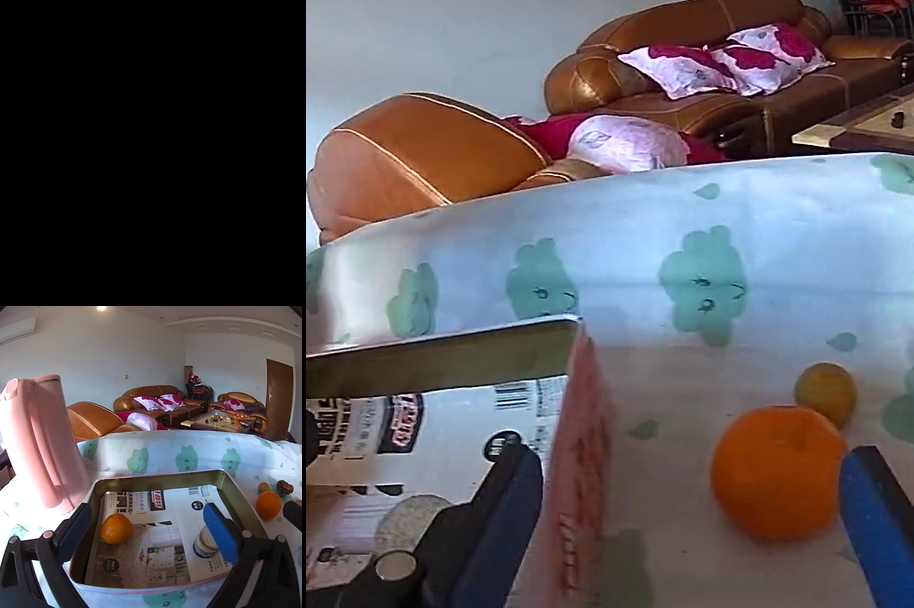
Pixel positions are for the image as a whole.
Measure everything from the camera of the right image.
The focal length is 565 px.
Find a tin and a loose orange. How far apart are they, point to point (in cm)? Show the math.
Tin: at (581, 504), depth: about 17.8 cm
Loose orange: at (778, 473), depth: about 16.8 cm
Difference across the image: about 6.5 cm
Depth difference = 17.8 - 16.8 = 1.0 cm
Distance = sqrt(difference across the image^2 + depth difference^2) = sqrt(6.5^2 + 1.0^2) = 6.6 cm
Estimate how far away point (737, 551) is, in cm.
17.8
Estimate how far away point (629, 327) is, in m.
0.295
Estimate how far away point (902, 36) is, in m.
3.386
